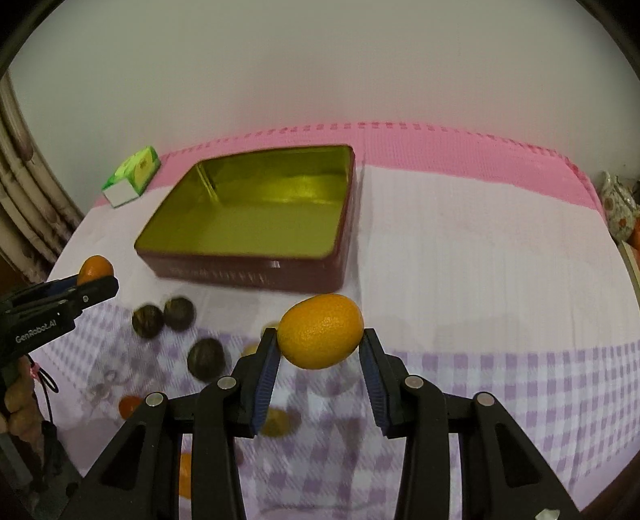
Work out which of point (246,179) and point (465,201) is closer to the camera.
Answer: point (465,201)
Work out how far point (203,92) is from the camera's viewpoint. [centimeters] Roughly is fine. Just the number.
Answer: 39
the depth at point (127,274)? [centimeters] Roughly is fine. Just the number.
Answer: 27
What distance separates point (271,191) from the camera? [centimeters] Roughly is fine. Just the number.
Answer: 32
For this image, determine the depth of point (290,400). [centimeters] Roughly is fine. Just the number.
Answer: 16
